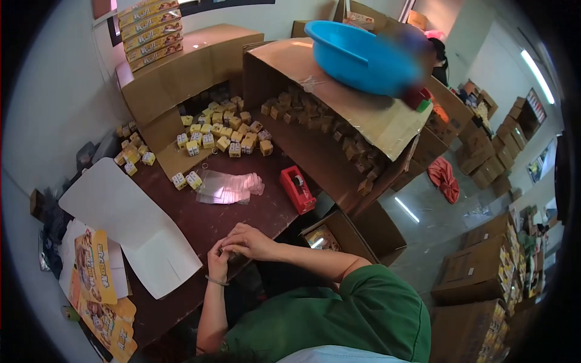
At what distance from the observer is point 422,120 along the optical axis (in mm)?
464

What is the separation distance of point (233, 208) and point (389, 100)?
0.609 meters

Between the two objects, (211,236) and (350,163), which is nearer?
(211,236)

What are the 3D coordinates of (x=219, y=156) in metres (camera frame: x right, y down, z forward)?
(-0.258, -0.083, 0.690)

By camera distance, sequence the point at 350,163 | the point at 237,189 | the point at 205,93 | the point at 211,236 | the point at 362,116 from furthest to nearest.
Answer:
the point at 205,93 > the point at 350,163 > the point at 237,189 > the point at 211,236 > the point at 362,116

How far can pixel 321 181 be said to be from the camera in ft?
2.192

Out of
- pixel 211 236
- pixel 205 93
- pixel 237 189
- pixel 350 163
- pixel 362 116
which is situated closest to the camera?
pixel 362 116

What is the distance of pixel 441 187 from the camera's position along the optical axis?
1427mm

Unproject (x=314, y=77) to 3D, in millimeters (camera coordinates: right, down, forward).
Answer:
(83, -287, 478)

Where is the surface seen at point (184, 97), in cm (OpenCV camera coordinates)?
(-37.7, -29.8, 57.3)

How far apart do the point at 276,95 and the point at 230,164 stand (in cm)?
40.2

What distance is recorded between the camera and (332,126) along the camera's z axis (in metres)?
0.774

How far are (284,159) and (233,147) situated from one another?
197 mm

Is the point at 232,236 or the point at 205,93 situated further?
the point at 205,93

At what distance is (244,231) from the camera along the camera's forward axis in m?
0.424

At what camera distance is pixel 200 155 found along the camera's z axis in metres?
0.669

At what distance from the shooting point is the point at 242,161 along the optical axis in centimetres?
68.9

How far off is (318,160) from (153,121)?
0.657m

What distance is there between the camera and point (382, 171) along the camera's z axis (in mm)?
666

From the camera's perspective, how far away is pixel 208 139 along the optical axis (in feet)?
2.163

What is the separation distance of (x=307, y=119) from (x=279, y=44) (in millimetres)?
357

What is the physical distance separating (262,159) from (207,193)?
242 millimetres
